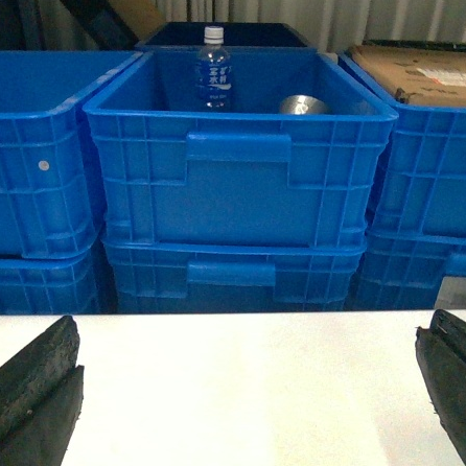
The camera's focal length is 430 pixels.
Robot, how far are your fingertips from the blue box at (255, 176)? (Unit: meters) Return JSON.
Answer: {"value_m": 0.353}
